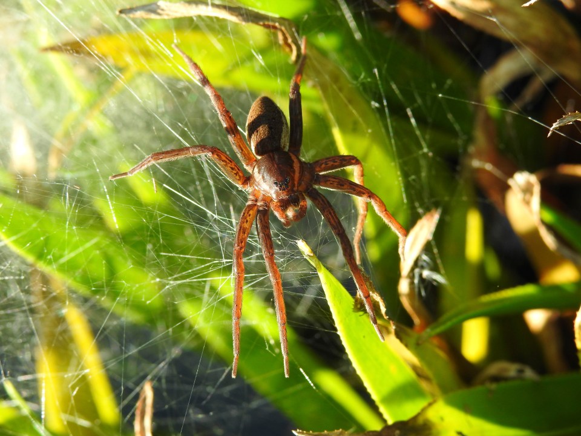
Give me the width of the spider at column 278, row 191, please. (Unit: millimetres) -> 40 mm
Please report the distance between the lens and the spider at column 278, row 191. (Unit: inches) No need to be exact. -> 4 in
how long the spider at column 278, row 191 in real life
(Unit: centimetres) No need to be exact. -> 6 cm
